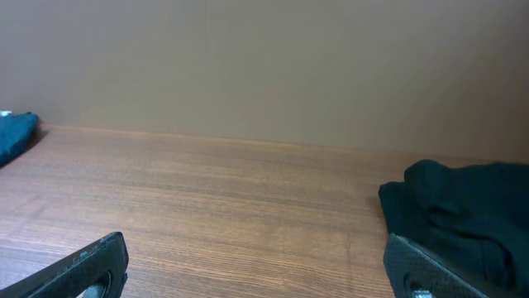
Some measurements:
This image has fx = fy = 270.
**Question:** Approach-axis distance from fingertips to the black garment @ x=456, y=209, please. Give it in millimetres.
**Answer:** About 182 millimetres.

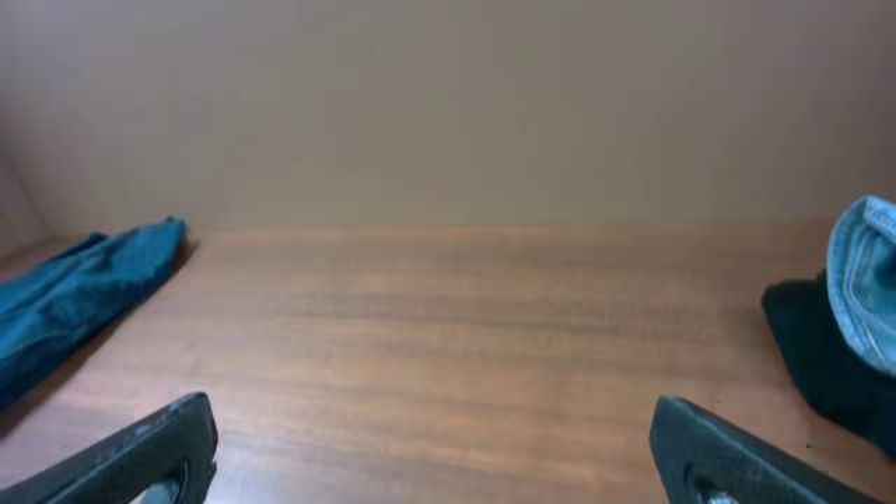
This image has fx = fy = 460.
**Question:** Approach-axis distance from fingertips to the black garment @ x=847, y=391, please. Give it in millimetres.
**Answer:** About 150 millimetres.

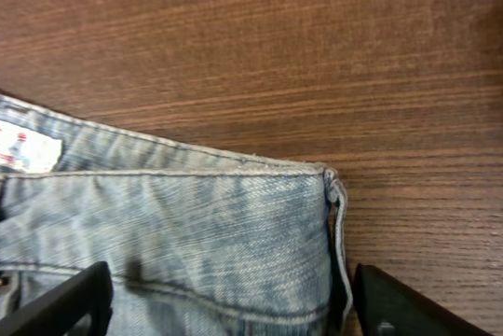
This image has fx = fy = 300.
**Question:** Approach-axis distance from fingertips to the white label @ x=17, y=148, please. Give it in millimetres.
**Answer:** About 46 millimetres.

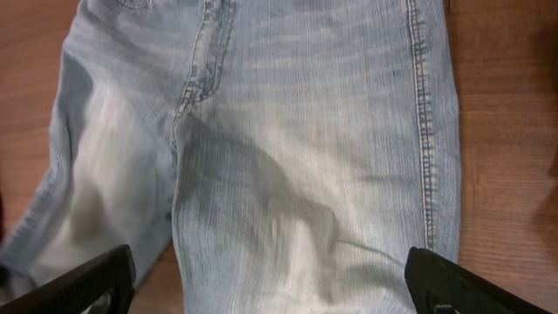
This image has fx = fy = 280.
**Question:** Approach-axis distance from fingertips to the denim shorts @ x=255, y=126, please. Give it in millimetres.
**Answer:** About 203 millimetres.

